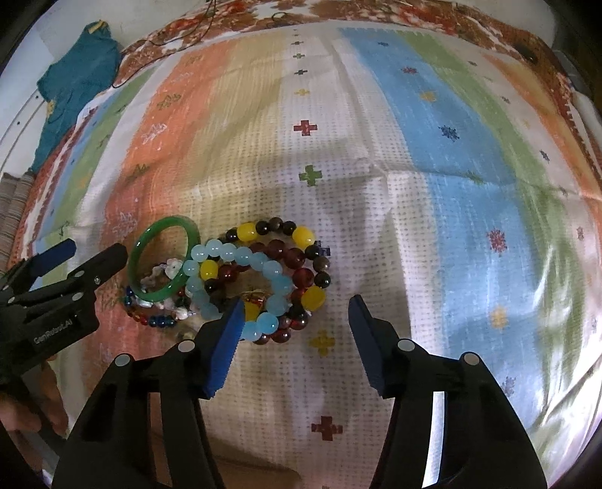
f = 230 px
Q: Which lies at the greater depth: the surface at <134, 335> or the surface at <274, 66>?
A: the surface at <274, 66>
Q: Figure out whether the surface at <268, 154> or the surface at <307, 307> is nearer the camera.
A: the surface at <307, 307>
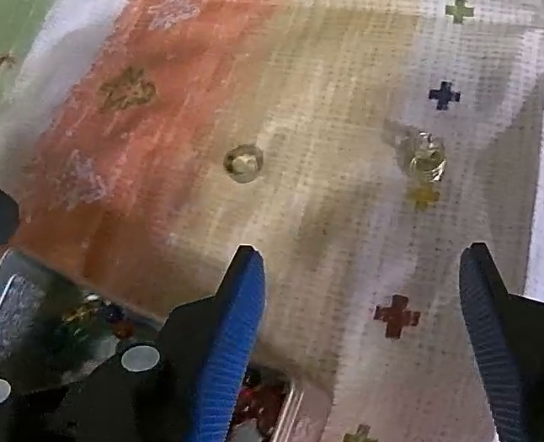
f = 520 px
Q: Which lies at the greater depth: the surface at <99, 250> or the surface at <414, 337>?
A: the surface at <99, 250>
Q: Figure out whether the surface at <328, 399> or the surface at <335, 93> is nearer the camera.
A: the surface at <328, 399>
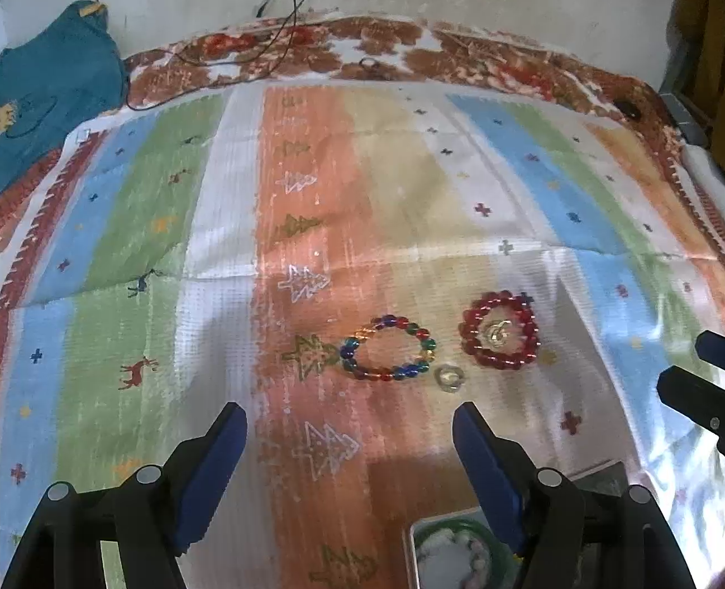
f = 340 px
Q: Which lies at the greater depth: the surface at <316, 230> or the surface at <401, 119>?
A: the surface at <401, 119>
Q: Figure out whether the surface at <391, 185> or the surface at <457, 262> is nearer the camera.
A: the surface at <457, 262>
